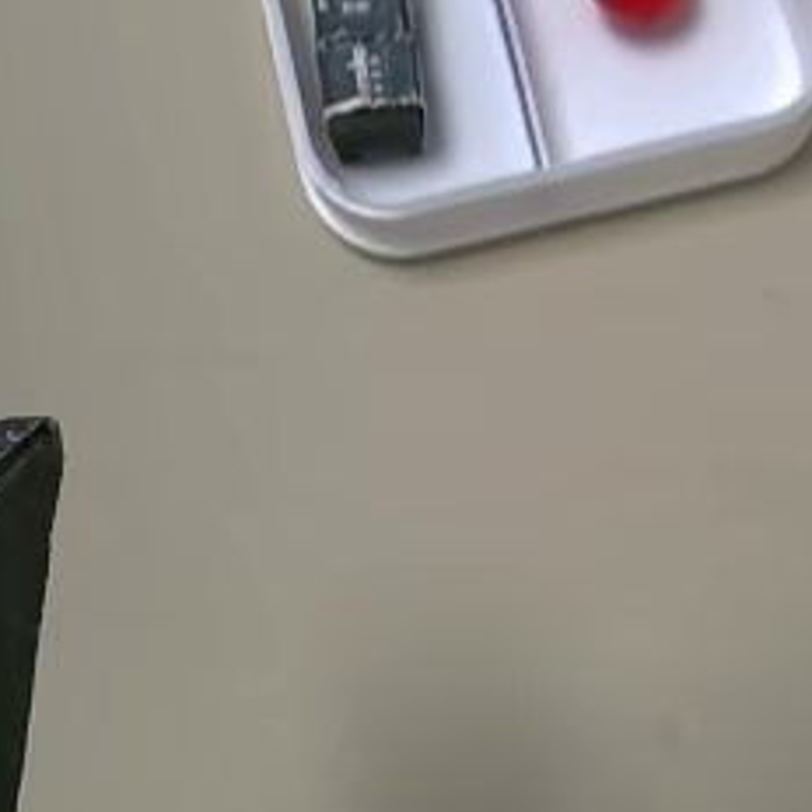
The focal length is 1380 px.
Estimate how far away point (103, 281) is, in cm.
23.3
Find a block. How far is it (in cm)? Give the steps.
Pixel: (358, 5)
Opposite edges: (314, 32), (414, 19)
Span in the image = √((414 - 314)² + (32 - 19)²) = 101 px
Actual span ≈ 1.7 cm
Depth = focal length × actual span / span in the image = 1380 × 1.7 / 101 = 23.2 cm
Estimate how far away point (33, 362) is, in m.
0.231
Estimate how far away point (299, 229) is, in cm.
23.2
